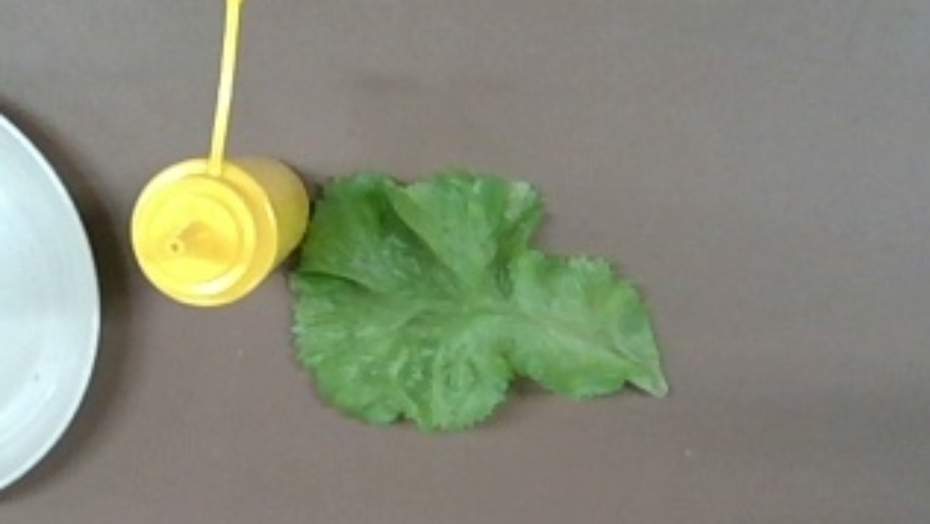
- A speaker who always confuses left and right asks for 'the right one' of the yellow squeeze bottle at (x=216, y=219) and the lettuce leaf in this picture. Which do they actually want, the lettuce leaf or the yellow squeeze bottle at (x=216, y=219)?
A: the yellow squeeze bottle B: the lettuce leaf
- A
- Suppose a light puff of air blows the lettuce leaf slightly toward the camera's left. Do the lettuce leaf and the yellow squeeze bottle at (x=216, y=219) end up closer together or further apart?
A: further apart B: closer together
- B
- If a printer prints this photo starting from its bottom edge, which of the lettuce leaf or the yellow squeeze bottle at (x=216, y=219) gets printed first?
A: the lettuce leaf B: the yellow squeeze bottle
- A
